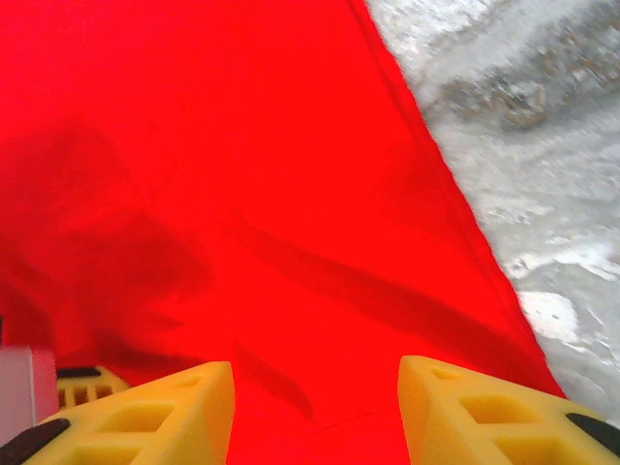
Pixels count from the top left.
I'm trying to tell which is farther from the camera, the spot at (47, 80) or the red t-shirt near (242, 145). The spot at (47, 80).
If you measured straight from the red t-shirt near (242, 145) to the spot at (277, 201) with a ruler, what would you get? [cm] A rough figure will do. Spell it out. Four centimetres.
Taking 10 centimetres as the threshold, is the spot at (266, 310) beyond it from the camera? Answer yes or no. Yes.
